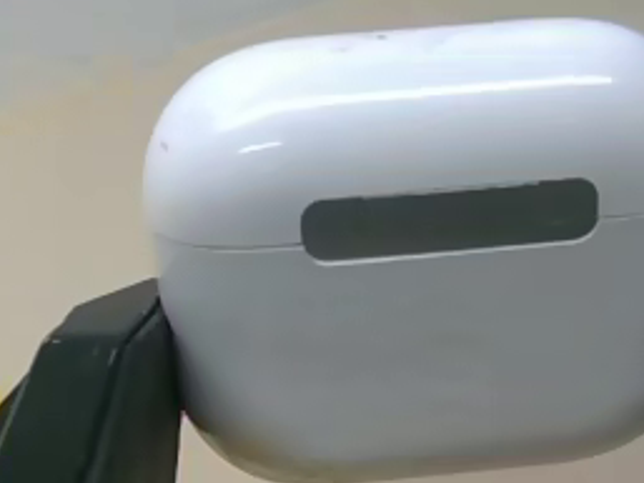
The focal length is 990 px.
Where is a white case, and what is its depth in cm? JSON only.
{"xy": [537, 148], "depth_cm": 7.8}
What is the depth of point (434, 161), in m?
0.078
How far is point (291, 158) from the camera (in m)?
0.078
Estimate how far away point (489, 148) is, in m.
0.078
